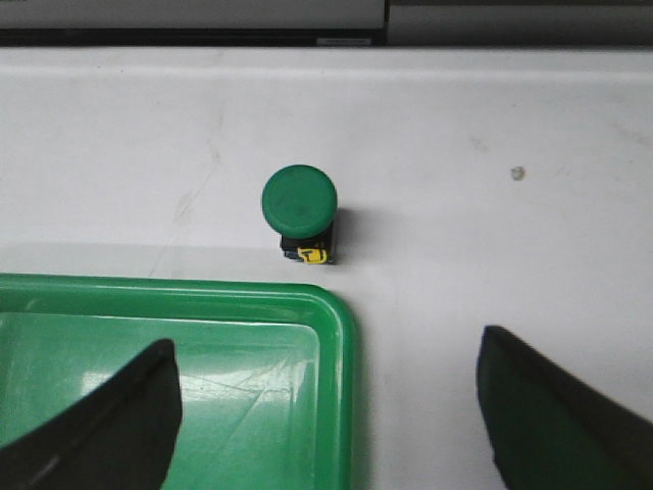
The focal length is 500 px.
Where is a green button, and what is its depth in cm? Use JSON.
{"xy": [300, 199], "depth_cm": 24.9}
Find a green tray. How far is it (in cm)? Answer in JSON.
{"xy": [266, 349], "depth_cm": 30.6}
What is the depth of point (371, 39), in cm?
36.3
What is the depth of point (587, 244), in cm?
31.0
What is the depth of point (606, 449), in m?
0.07
